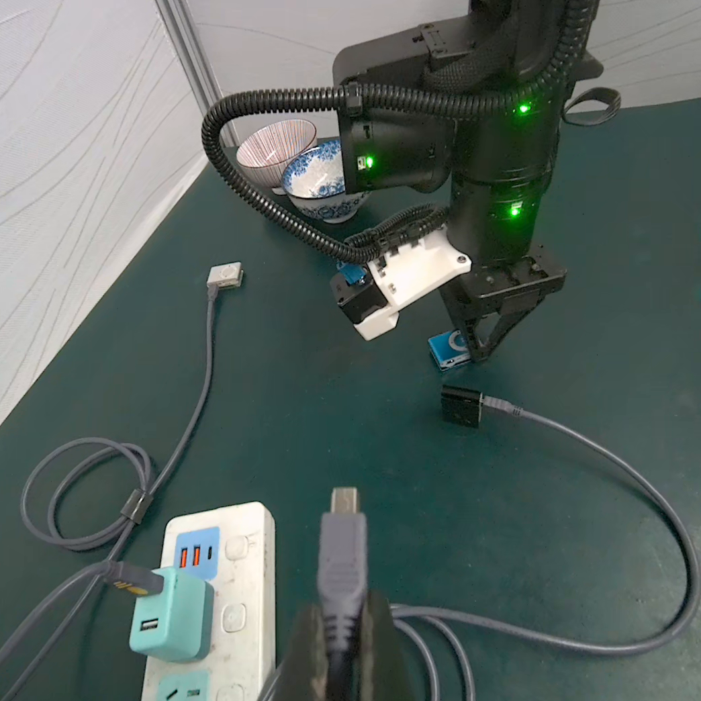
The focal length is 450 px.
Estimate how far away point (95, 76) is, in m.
0.591
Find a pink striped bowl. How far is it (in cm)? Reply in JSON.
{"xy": [285, 139], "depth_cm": 64.0}
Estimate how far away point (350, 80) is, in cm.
22.4
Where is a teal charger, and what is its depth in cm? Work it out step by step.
Pixel: (174, 614)
Opposite edges: (134, 608), (211, 621)
Size in the image = sqrt((211 - 134)**2 + (621 - 608)**2) = 78 px
True size ~ 4.6 cm
Depth = focal length * true size / size in the image = 450 * 4.6 / 78 = 26.5 cm
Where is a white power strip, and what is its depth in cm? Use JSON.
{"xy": [218, 542], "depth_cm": 31.7}
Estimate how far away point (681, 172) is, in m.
0.457
